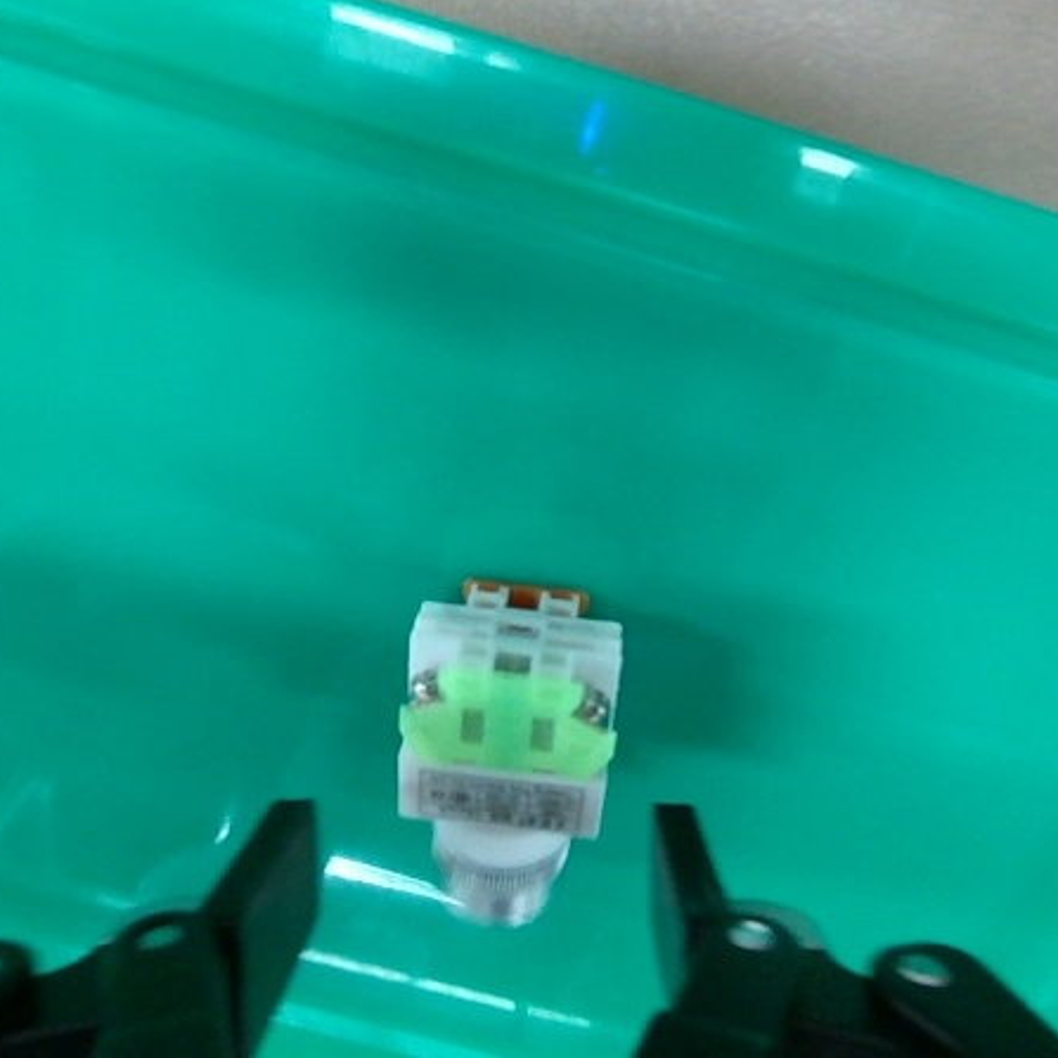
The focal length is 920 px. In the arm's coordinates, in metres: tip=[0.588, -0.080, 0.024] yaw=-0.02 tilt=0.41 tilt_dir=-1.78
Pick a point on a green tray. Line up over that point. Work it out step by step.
Green tray: pixel (235, 306)
Spot straight below the gripper: (484, 833)
Offset right in the image ~ -0.044 m
Offset up in the image ~ 0.088 m
Image right, in the arm's axes = (cos(yaw), sin(yaw)) = (cos(-0.02), sin(-0.02)) = (1.000, -0.020)
Image up, in the arm's axes = (-sin(yaw), cos(yaw)) = (0.020, 1.000)
Move = offset right * image right + offset up * image up = -0.044 * (1.000, -0.020) + 0.088 * (0.020, 1.000) = (-0.042, 0.089) m
Target = tip + move = (0.588, -0.080) + (-0.042, 0.089) = (0.546, 0.009) m
Distance to move = sqrt((-0.042)**2 + 0.089**2) = 0.098 m
Lined up before moving (within 0.02 m)? 0.098 >= 0.02, so no
